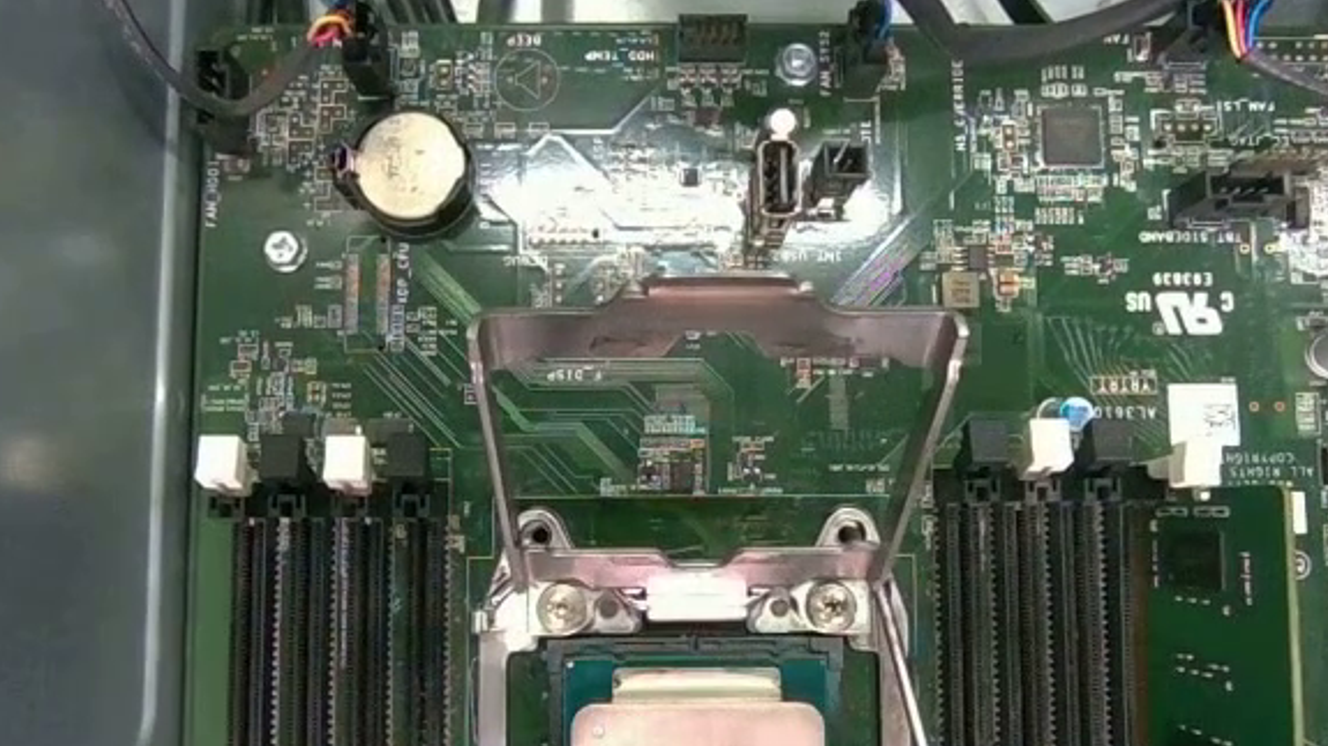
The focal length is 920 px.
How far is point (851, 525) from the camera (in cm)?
16.5
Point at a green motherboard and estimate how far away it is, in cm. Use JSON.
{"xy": [1021, 195], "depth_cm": 17.0}
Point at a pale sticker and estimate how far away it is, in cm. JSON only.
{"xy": [1199, 409], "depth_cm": 16.7}
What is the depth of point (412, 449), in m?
0.15
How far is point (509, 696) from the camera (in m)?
0.16
